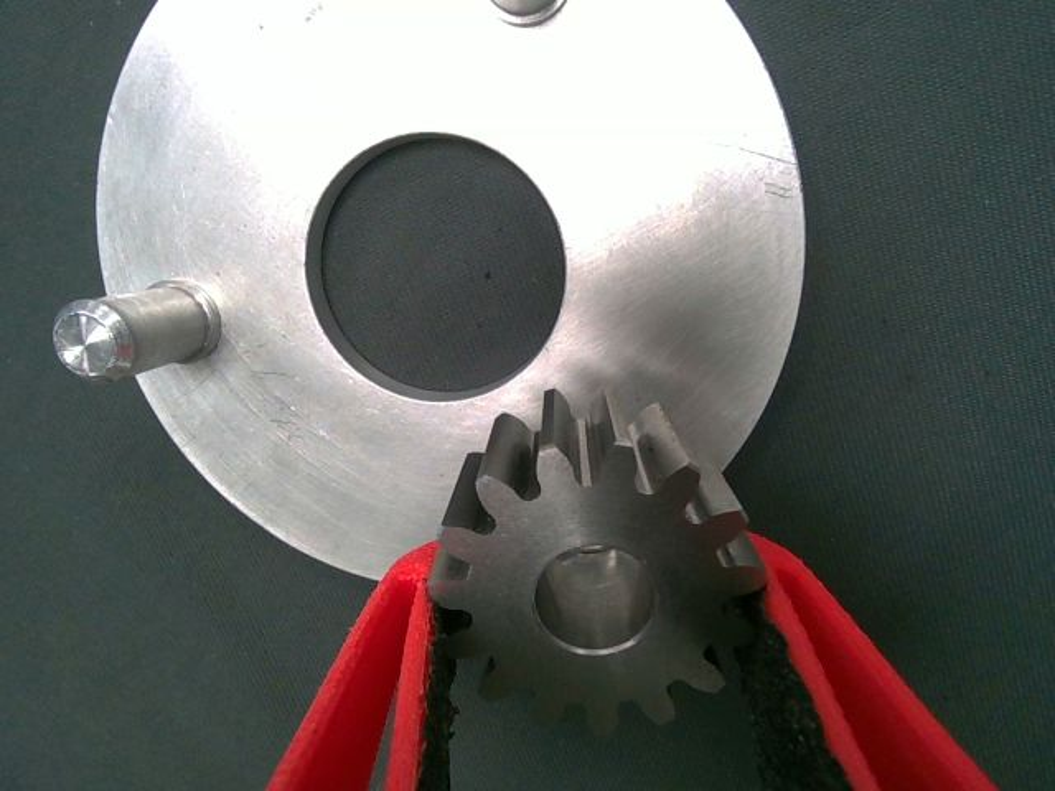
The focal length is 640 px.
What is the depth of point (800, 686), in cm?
6.8
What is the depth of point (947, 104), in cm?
11.2
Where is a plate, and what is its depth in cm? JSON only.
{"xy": [248, 196], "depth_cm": 11.9}
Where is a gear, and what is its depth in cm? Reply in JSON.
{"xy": [597, 577], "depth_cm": 8.6}
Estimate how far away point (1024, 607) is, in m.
0.135
